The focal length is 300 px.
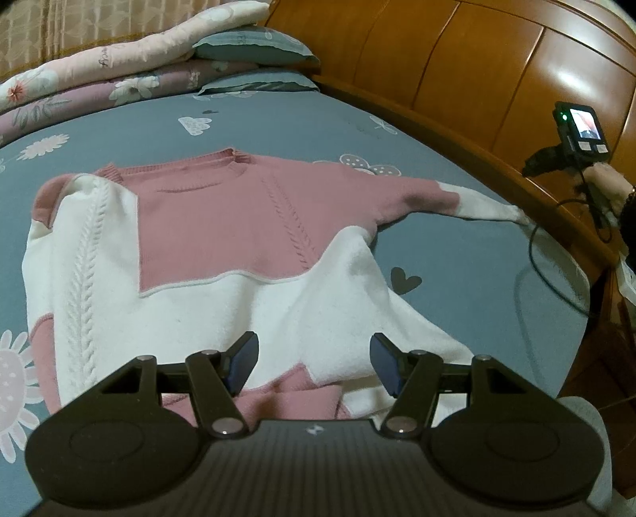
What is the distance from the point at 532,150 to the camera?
0.476 metres

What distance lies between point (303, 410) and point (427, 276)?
21.8 cm

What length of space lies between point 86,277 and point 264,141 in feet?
1.373

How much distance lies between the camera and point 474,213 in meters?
0.448

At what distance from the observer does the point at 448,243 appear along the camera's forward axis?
1.243ft

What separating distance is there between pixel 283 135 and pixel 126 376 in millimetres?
571

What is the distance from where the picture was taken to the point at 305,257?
299 mm

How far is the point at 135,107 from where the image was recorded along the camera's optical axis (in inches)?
24.87

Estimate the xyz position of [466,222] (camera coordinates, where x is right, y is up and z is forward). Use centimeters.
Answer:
(24.5, 7.5, 43.7)

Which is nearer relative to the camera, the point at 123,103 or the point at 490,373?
the point at 490,373

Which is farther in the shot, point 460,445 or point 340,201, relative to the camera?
point 340,201

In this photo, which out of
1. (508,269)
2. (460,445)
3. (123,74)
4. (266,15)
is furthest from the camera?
(266,15)

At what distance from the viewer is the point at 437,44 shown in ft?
1.866

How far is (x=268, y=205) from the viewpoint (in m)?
0.354

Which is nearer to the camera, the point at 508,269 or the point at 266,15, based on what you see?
the point at 508,269

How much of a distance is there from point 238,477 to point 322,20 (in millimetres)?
1288

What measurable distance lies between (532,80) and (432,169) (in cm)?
34.0

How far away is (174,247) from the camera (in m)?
0.278

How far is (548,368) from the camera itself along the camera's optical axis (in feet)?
0.829

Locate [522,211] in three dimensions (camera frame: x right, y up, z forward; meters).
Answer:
(0.443, 0.121, 0.515)

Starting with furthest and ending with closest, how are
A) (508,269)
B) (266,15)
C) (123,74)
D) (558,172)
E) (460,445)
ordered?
(266,15) → (123,74) → (558,172) → (508,269) → (460,445)

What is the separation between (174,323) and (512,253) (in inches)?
18.59

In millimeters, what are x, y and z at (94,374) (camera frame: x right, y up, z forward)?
(-146, -70, 145)
